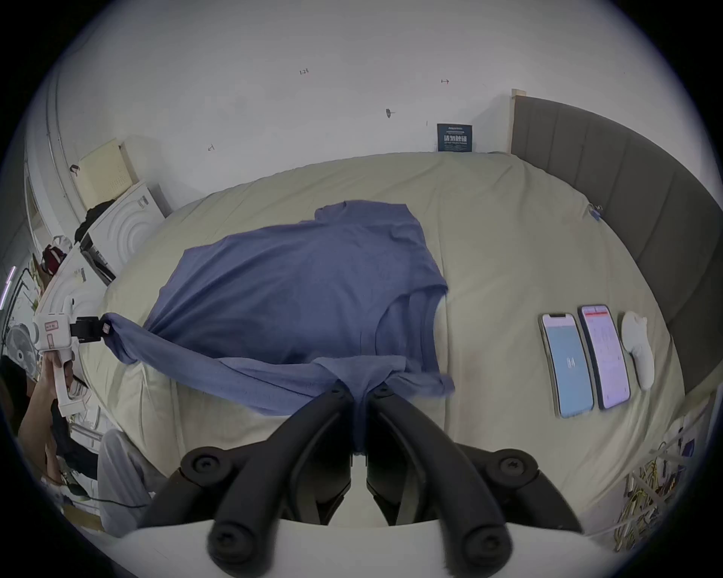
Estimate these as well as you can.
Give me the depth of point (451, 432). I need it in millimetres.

I'd estimate 177mm.

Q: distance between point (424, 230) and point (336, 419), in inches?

Estimated: 14.6in.

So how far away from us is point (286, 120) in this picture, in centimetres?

Point (286, 120) sits about 78.1cm away.

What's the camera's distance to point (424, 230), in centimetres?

Approximately 38.2cm.

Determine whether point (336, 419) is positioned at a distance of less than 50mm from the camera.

No.

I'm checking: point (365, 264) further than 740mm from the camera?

No.

